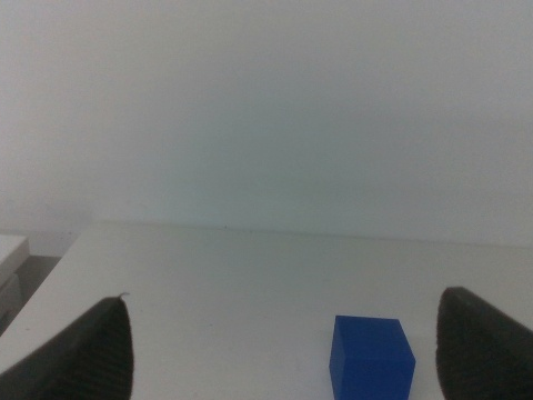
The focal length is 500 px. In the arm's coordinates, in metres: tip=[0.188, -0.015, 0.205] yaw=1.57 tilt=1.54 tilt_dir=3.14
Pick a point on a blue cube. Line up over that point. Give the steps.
Blue cube: pixel (372, 356)
Where the gripper would land: below the image
Gap right in the image ≈ 0.087 m
Gap up in the image ≈ 0.185 m
Image right, in the arm's axes = (cos(yaw), sin(yaw)) = (cos(1.57), sin(1.57)) = (0.001, 1.000)
Image up, in the arm's axes = (-sin(yaw), cos(yaw)) = (-1.000, 0.001)
Move = gap right × image right + gap up × image up = 0.087 × (0.001, 1.000) + 0.185 × (-1.000, 0.001) = (-0.185, 0.087) m
New position = tip + move = (0.188, -0.015) + (-0.185, 0.087) = (0.003, 0.072) m
Distance to move = √((-0.185)² + 0.087²) = 0.204 m
Lined up before moving (within 0.02 m)? 0.204 ≥ 0.02, so no
